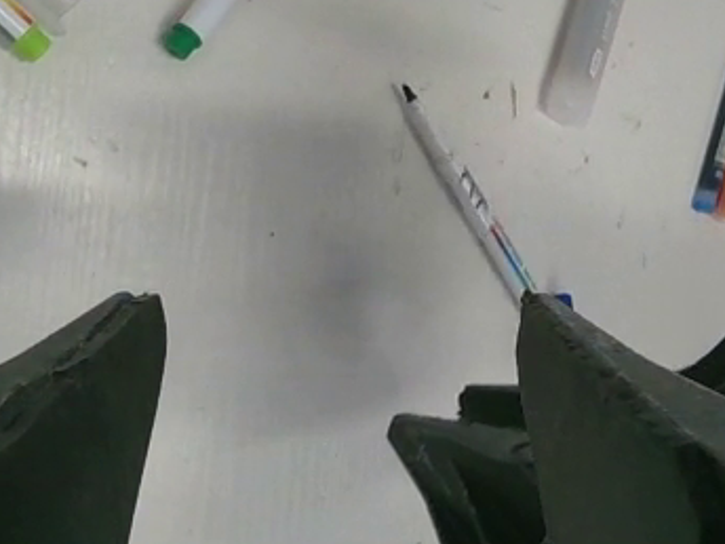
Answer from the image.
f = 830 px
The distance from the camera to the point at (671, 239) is 17.3in.
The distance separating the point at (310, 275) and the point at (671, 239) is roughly 9.0in.
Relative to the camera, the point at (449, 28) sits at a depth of 12.8in.
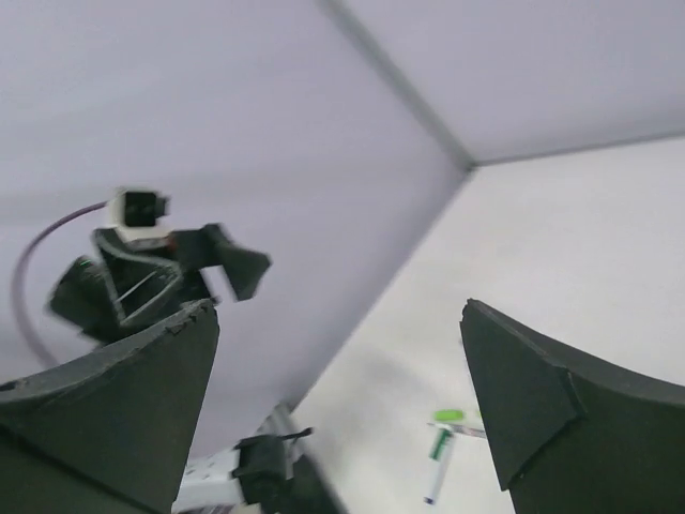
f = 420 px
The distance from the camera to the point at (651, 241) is 19.8in.
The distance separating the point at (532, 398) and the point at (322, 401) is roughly 29.6in.
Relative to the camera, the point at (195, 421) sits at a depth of 5.0in.
